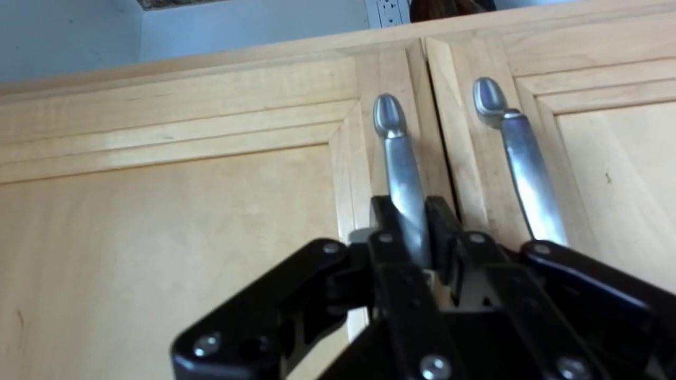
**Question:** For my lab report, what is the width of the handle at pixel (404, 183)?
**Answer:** 14 mm

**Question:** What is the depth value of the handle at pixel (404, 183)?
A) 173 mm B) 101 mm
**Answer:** A

